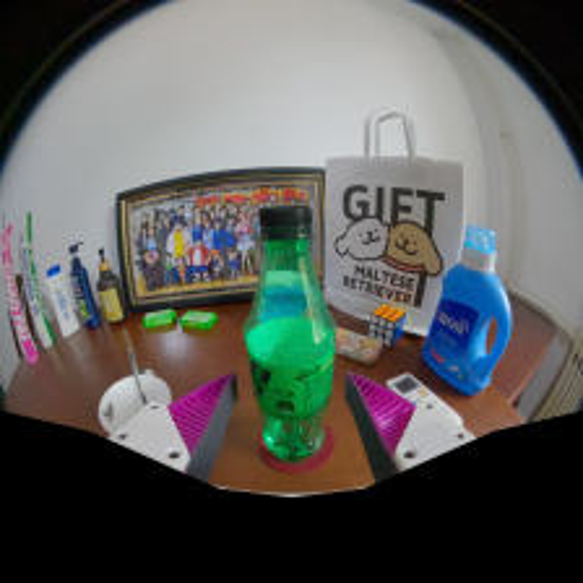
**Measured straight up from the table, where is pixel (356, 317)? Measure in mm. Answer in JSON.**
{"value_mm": 0}

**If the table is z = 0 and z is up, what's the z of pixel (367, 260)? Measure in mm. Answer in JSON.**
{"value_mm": 136}

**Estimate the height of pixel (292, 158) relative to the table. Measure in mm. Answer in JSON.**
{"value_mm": 392}

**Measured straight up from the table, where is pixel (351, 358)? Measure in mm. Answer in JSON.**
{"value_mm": 0}

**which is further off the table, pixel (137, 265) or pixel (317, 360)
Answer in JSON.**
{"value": "pixel (317, 360)"}

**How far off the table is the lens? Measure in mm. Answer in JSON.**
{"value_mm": 253}

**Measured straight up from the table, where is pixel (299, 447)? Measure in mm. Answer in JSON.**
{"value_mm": 44}

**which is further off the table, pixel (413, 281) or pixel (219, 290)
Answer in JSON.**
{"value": "pixel (413, 281)"}

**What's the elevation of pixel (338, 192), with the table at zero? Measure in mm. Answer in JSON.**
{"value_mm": 277}

